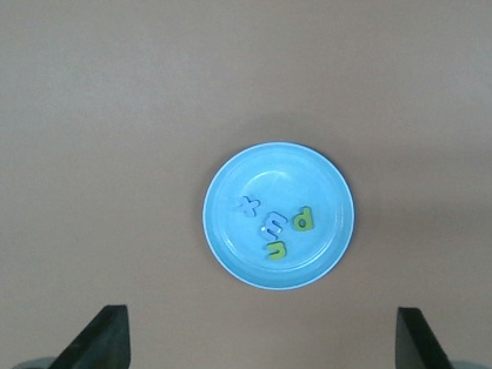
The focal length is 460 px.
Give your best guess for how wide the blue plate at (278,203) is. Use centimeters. Probably around 20.0 cm.
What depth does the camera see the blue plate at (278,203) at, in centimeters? I'd say 62.4 cm.
